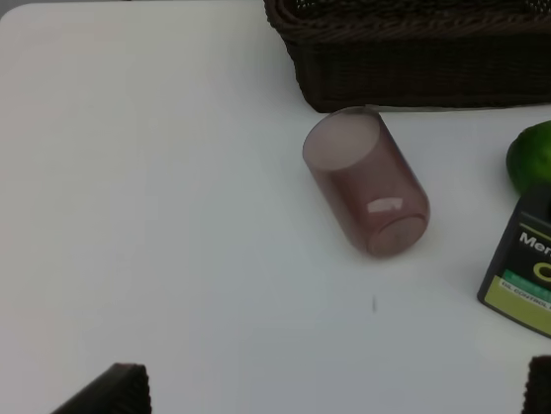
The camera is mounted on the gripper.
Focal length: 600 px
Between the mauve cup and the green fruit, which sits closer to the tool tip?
The mauve cup sits closer.

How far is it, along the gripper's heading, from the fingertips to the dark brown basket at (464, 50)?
38.6cm.

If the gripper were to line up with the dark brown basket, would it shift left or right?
Hmm, right.

